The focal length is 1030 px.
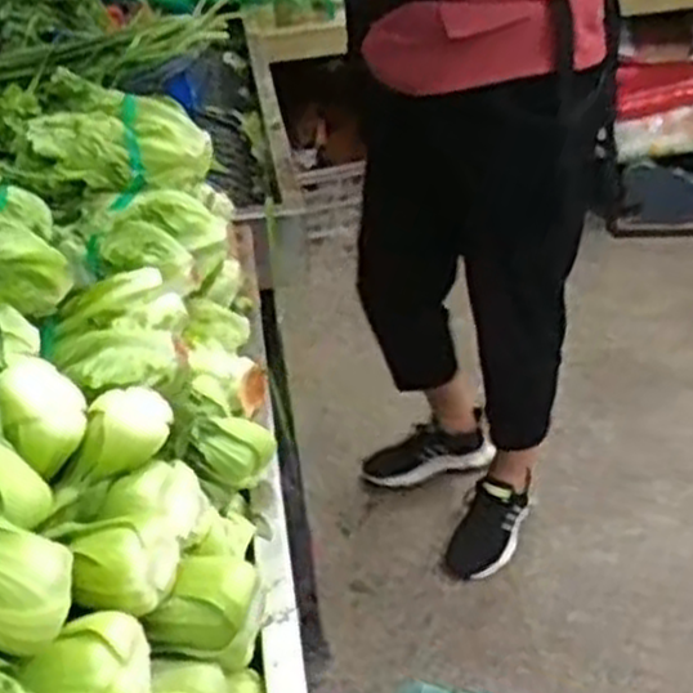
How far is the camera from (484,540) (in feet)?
5.837

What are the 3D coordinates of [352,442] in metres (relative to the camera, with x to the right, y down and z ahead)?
(0.010, 0.181, 1.982)

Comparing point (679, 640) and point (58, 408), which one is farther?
point (679, 640)

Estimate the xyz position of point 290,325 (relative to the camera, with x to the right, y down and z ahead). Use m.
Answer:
(-0.110, -0.042, 2.016)

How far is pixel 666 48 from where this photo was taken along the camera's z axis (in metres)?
2.323

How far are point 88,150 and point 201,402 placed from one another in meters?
0.319

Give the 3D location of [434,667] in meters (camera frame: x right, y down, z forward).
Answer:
(0.128, 0.470, 1.562)

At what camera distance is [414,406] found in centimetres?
200.7

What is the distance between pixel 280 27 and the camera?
221.4 cm

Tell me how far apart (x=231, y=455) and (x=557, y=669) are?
93.0 centimetres

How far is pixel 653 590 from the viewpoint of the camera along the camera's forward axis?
64.33 inches

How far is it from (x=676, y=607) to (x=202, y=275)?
3.323 ft

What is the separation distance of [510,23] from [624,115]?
1238 millimetres

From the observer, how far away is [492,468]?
182.7 centimetres

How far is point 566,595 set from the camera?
167.3 cm

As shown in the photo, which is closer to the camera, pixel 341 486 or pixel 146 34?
pixel 146 34

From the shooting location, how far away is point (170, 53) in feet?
4.078

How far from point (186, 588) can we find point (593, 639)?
43.22 inches

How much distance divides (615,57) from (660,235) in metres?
0.437

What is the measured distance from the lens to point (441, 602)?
1.703m

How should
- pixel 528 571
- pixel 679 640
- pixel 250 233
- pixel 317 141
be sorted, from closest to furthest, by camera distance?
pixel 250 233 < pixel 679 640 < pixel 528 571 < pixel 317 141

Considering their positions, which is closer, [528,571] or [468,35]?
[468,35]

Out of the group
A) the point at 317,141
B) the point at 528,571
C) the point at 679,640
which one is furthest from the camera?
the point at 317,141
